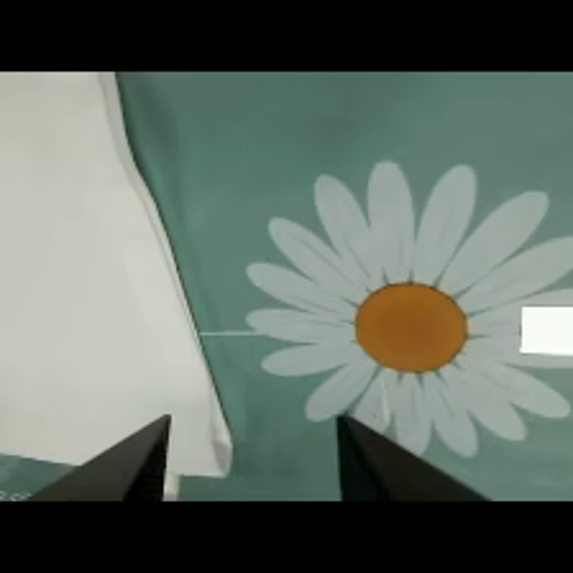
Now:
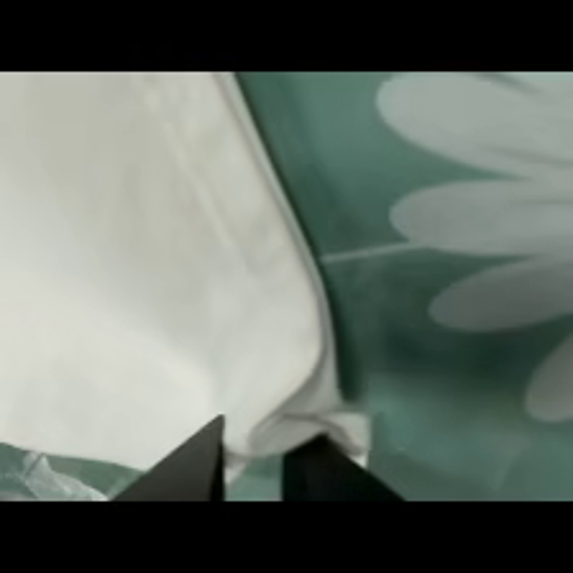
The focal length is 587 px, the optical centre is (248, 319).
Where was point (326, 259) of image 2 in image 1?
[206, 331]
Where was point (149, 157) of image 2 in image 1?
[106, 264]
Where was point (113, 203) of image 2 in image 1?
[70, 284]
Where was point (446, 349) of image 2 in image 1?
[264, 382]
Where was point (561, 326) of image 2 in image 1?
[318, 372]
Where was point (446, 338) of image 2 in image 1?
[265, 376]
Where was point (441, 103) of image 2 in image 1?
[273, 271]
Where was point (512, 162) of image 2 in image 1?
[301, 300]
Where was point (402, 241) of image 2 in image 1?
[250, 330]
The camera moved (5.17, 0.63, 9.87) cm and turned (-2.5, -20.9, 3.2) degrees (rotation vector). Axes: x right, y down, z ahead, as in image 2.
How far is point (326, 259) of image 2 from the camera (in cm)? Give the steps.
Same point in image 1: (206, 331)
Lens distortion: small
Without the rotation = (206, 331) rotated by (2.5, 20.9, -3.2) degrees = (425, 301)
Shift in x = 425 - 326 = 99 px
Pixels from centre = 425 - 248 = 177 px
Depth = (focal length × move right - pixels from centre × move ahead) / shift = (587 × 5.17 - 177 × 9.87) / 99 = (3034.79 - 1746.99) / 99 = 1287.8 / 99 = 13.0 cm
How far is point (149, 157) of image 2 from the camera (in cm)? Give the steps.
Same point in image 1: (106, 264)
Lens distortion: small
Without the rotation = (106, 264) rotated by (2.5, 20.9, -3.2) degrees = (319, 241)
Shift in x = 319 - 149 = 170 px
Pixels from centre = 319 - 248 = 71 px
Depth = (focal length × move right - pixels from centre × move ahead) / shift = (587 × 5.17 - 71 × 9.87) / 170 = (3034.79 - 700.77) / 170 = 2334.02 / 170 = 13.7 cm
